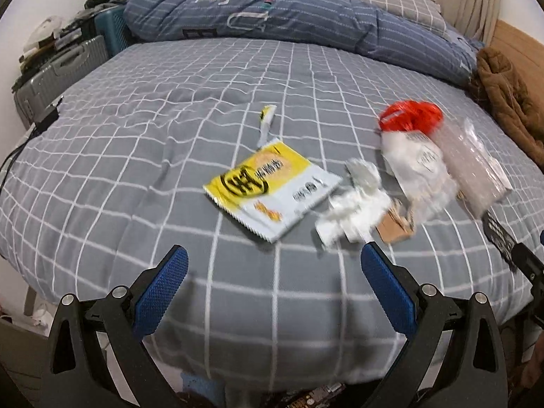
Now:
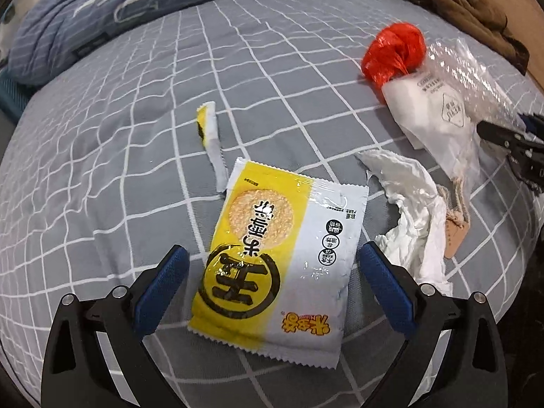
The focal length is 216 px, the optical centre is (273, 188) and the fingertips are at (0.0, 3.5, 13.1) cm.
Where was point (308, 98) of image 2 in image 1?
[333, 128]
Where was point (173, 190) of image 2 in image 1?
[232, 137]
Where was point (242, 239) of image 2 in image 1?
[258, 168]
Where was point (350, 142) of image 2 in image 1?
[346, 156]
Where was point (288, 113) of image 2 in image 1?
[317, 131]
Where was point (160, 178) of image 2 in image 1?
[227, 129]
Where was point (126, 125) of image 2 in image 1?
[216, 98]
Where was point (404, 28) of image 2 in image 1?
[424, 105]
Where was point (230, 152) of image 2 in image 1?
[272, 136]
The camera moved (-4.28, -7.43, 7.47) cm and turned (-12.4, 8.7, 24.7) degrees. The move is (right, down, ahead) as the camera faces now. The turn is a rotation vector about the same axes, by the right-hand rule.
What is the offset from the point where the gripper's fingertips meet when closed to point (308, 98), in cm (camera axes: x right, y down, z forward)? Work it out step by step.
Same point in image 1: (333, 128)
Lens distortion: small
With the camera's turn undone = (333, 128) rotated by (12.4, -8.7, -24.7) degrees = (261, 62)
Disparity in x = 261 − 308 = -47 px
Pixels from centre = 261 − 273 = -12 px
Depth = (focal length × move right − pixels from centre × move ahead) ÷ disparity = (216 × (-4.28) − (-12) × 7.47) ÷ (-47) = (-924.48 − (-89.64)) ÷ (-47) = -834.84 ÷ (-47) = 17.8 cm
Right of the camera ≈ 3.1 cm
Down from the camera ≈ -7.9 cm
From the fingertips = (right, down, depth) − fingertips = (3.1, -7.9, 17.8) − (0.0, 3.5, 13.1) = (3.1, -11.4, 4.7) cm
Is that point where the fingertips would close? no
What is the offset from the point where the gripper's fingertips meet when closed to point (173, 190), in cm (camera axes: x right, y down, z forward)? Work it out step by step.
Same point in image 1: (232, 137)
Lens distortion: small
With the camera's turn undone = (232, 137) rotated by (12.4, -8.7, -24.7) degrees = (163, 114)
Disparity in y = 114 − 190 = -76 px
Pixels from centre = 114 − 188 = -74 px
Depth = (focal length × move down − pixels from centre × move ahead) ÷ disparity = (216 × (-7.43) − (-74) × 7.47) ÷ (-76) = (-1604.88 − (-552.78)) ÷ (-76) = -1052.1 ÷ (-76) = 13.8 cm
Right of the camera ≈ -6.9 cm
Down from the camera ≈ 0.1 cm
From the fingertips = (right, down, depth) − fingertips = (-6.9, 0.1, 13.8) − (0.0, 3.5, 13.1) = (-6.9, -3.4, 0.7) cm
Is that point where the fingertips would close? no
